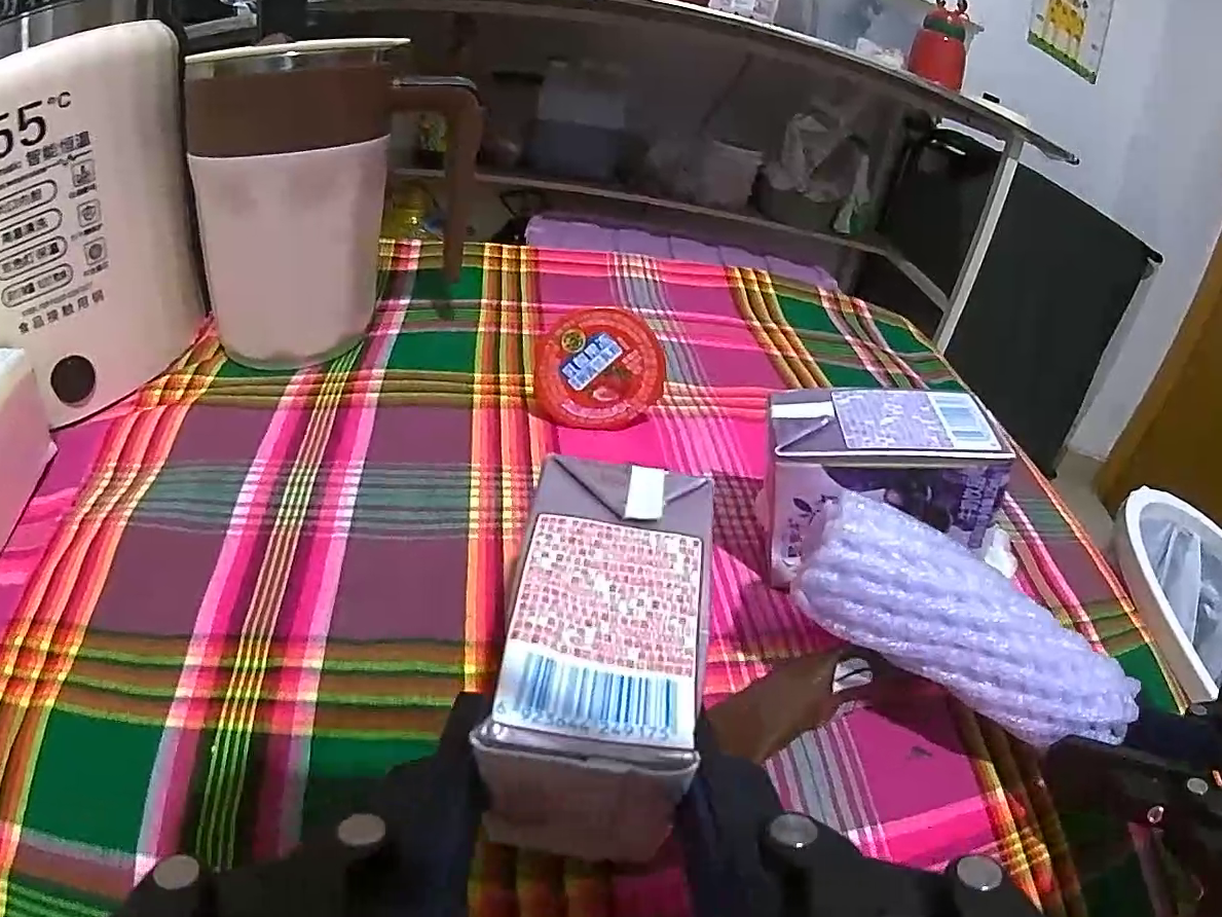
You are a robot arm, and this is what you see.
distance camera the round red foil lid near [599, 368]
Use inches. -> 8.6 in
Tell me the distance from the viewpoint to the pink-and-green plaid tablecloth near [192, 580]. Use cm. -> 15.8 cm
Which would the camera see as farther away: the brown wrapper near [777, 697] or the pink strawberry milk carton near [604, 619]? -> the brown wrapper
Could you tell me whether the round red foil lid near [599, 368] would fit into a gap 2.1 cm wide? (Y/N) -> N
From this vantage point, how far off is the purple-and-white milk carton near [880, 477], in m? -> 0.154 m
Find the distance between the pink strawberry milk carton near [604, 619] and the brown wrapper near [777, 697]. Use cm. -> 6.3 cm
